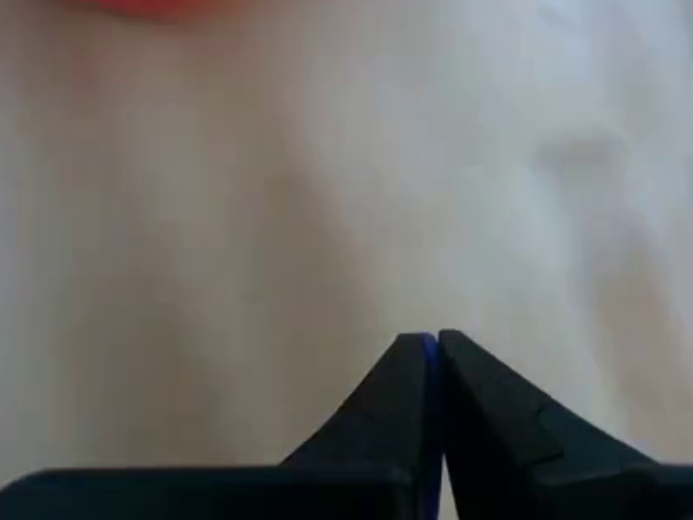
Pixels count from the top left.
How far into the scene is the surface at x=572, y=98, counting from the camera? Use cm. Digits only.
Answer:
21.3
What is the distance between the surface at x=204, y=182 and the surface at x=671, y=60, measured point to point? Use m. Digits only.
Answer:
0.213
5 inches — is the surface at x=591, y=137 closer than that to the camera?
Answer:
no
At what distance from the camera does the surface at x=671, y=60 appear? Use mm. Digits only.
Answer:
238
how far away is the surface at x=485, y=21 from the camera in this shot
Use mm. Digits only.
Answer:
201
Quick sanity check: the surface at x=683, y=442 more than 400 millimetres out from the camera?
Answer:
no
